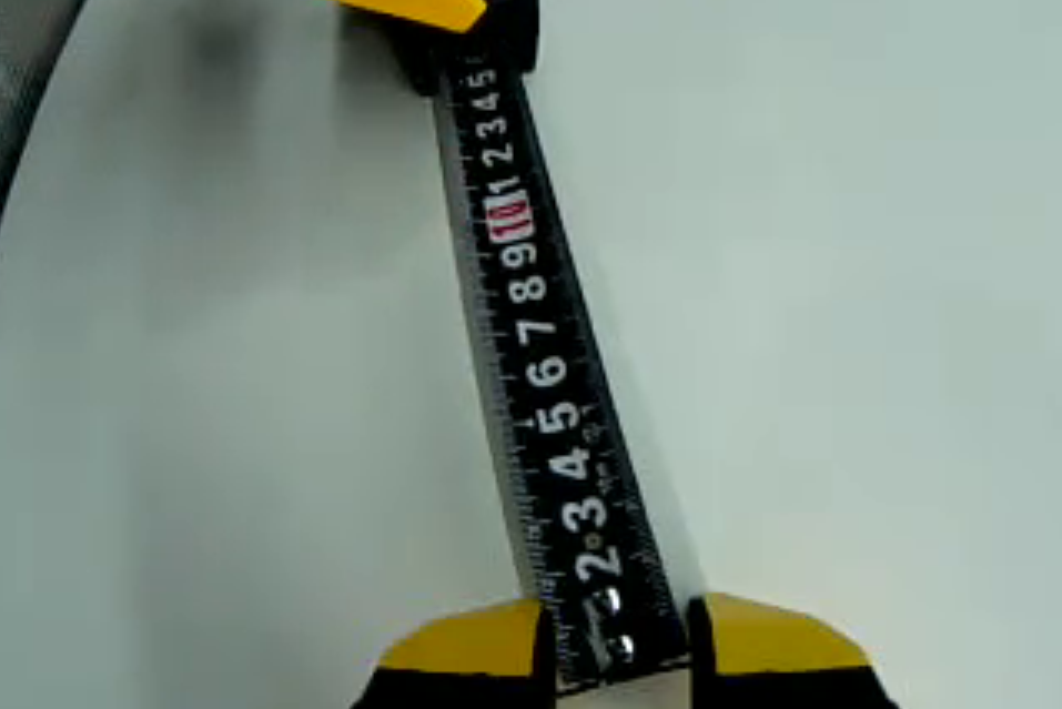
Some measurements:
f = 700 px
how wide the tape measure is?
1.0 inches

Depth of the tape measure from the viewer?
4.7 inches

